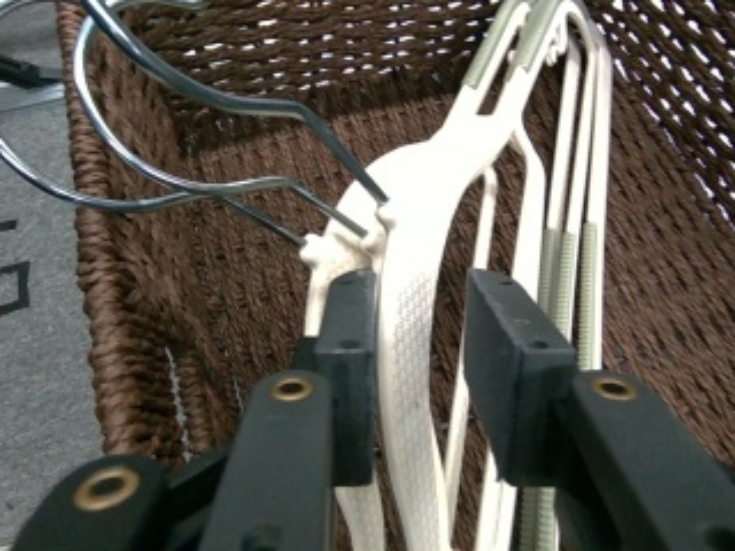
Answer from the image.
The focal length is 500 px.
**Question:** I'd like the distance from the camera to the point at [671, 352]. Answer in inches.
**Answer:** Roughly 8.6 inches.

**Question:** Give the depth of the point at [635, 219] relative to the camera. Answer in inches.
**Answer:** Roughly 9.8 inches.

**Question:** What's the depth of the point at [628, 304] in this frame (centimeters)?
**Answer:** Roughly 23.0 centimeters.

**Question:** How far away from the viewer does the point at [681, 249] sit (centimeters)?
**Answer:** Roughly 24.1 centimeters.

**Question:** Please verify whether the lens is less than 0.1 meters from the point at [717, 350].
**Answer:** Nope.

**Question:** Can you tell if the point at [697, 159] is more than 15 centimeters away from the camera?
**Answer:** Yep.

